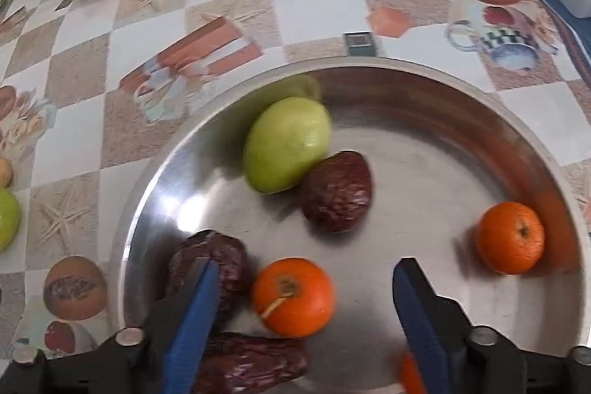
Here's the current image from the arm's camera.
What does the wrinkled dark fruit at (336, 191) measure across?
=> 3.5 cm
Out of the wrinkled dark fruit at (336, 191) and the steel bowl, which one is the farther away?
=> the steel bowl
